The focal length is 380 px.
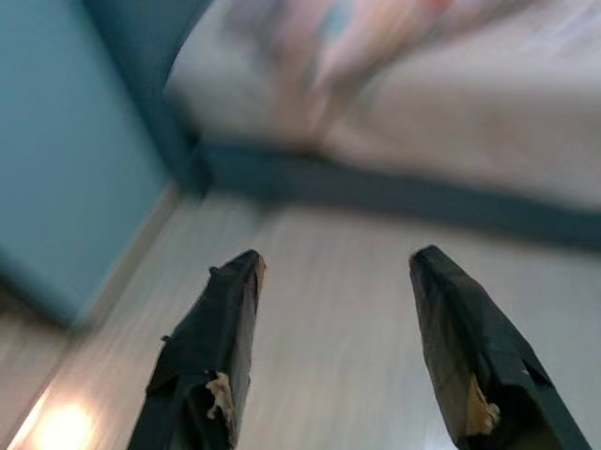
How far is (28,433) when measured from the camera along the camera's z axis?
2.469 ft

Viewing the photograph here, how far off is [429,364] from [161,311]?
0.89 meters

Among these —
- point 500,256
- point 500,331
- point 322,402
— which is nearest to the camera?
point 500,331

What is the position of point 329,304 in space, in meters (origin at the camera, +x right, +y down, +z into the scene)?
(0.062, 0.189, 0.865)

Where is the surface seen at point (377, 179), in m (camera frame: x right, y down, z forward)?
(0.177, -0.097, 0.888)

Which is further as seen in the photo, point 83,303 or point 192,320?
point 83,303

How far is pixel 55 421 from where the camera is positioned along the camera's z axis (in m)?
0.76

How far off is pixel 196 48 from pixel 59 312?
0.65 meters

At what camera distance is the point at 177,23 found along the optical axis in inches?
33.63

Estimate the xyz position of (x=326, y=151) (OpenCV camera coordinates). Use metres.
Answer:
(0.055, -0.157, 0.859)

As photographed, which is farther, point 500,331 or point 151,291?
point 151,291

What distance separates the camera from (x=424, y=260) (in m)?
0.10

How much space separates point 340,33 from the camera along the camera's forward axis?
2.005 ft

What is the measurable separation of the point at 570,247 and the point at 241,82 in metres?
0.85

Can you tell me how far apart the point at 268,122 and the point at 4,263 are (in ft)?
1.91

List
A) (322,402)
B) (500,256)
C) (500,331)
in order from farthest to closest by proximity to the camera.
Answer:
(500,256) > (322,402) > (500,331)

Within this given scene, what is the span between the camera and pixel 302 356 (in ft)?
2.59

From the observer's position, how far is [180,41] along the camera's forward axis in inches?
34.25

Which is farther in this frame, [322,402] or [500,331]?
[322,402]

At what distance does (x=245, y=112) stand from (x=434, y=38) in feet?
1.35

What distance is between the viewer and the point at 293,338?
817 mm

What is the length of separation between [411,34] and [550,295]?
63.5 centimetres

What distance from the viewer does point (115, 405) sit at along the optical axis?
0.77 m
